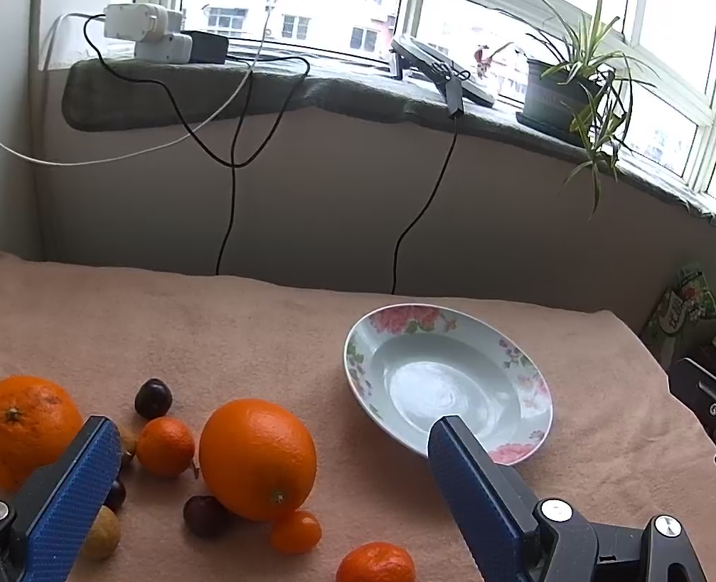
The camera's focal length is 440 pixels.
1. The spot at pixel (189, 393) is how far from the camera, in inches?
Roughly 11.5 in.
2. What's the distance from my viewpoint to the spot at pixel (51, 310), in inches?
The spot at pixel (51, 310) sits about 12.4 in away.
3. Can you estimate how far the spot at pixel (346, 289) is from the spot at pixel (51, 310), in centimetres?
Close to 39.6 cm.
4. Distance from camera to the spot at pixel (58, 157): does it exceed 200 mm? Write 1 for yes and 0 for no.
1
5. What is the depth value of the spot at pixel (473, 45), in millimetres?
It's roughly 1191 mm from the lens.
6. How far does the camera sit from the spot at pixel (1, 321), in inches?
Maybe 11.1 in.
